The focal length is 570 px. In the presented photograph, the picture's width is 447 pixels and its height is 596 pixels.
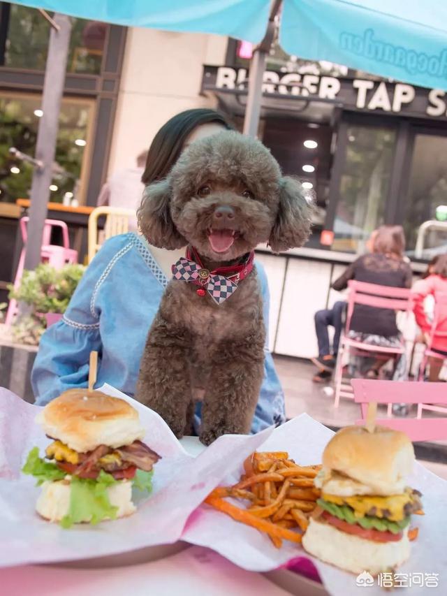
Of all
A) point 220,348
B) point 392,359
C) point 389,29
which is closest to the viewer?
point 220,348

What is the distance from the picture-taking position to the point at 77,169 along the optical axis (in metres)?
9.02

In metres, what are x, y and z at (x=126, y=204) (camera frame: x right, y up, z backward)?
(-0.92, 0.89, -5.46)

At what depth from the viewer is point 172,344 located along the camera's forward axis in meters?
1.23

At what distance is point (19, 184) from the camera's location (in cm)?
918

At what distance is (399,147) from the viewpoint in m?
7.86

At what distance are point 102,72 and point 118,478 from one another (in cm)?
891

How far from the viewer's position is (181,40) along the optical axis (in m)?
8.53

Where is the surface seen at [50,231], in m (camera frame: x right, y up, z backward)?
(-2.15, 0.83, -7.15)

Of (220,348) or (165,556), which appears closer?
(165,556)

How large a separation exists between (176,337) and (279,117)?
7.85 metres

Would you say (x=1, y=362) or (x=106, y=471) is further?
(x=1, y=362)

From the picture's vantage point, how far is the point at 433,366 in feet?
18.4

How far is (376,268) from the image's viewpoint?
5586mm

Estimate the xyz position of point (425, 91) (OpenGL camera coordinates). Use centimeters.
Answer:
(269, 274, -762)

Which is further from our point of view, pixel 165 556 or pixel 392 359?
pixel 392 359

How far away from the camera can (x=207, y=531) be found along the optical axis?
30.4 inches

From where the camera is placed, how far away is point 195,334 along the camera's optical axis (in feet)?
4.05

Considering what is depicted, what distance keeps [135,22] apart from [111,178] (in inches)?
133

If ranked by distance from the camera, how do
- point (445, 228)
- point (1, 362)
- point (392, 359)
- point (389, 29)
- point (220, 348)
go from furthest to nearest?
point (445, 228), point (392, 359), point (1, 362), point (389, 29), point (220, 348)

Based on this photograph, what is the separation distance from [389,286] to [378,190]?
2.91m

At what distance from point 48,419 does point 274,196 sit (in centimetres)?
69

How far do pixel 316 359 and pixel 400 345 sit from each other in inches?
41.1
